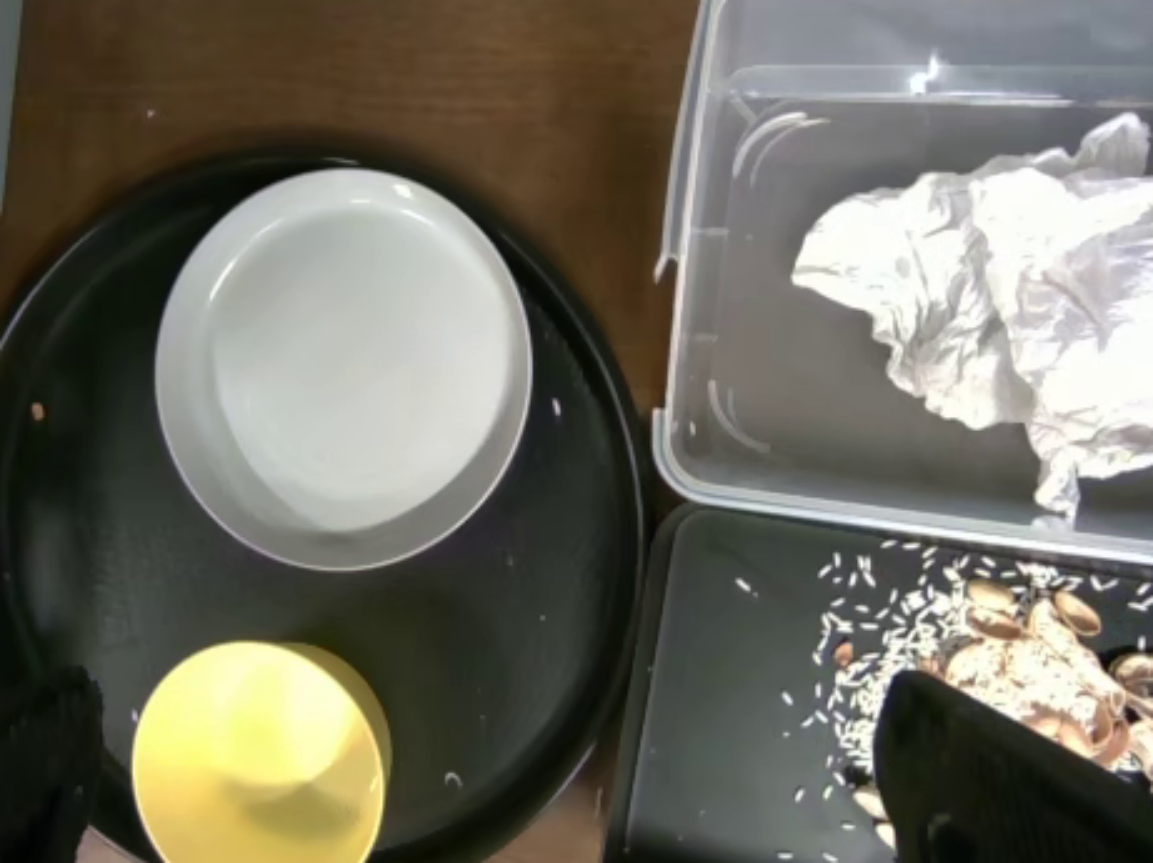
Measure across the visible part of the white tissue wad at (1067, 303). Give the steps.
Real size ~ 12.6 cm
Endpoints: (1024, 158), (1119, 474)
Size in pixels = sqrt((1119 - 1024)**2 + (474 - 158)**2) = 330 px
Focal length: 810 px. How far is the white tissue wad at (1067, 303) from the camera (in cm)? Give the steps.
Depth = focal length * real size / size in pixels = 810 * 12.6 / 330 = 30.9 cm
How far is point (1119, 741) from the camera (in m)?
0.322
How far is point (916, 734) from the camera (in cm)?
8.7
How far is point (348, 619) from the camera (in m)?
0.396
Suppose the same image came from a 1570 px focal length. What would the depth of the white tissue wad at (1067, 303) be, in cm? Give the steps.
Depth = focal length * real size / size in pixels = 1570 * 12.6 / 330 = 59.9 cm
